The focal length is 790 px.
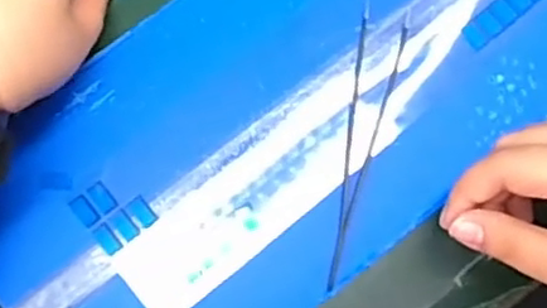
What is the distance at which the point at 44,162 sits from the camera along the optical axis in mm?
354

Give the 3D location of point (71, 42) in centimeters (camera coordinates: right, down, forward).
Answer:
(-8.1, -4.5, 31.9)

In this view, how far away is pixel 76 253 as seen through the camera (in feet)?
1.136

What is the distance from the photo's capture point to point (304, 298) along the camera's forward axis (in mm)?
343

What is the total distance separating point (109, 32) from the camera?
367 mm

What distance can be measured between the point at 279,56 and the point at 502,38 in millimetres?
105

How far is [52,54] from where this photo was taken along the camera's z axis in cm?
30.9

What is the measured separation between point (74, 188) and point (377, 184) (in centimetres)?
13.4

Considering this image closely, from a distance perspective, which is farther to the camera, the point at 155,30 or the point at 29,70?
the point at 155,30

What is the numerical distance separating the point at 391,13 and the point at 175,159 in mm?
121

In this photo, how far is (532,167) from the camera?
0.297m

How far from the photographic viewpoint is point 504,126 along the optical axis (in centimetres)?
35.9

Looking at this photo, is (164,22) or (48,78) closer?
(48,78)

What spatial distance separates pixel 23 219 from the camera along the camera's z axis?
347mm

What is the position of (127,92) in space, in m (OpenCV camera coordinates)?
(-0.066, -0.028, 0.361)

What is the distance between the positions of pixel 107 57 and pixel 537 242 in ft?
0.667

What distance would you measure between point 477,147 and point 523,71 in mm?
43

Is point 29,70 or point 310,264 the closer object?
point 29,70

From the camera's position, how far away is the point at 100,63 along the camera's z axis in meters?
0.361

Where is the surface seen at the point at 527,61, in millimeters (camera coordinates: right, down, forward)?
(119, -43, 363)
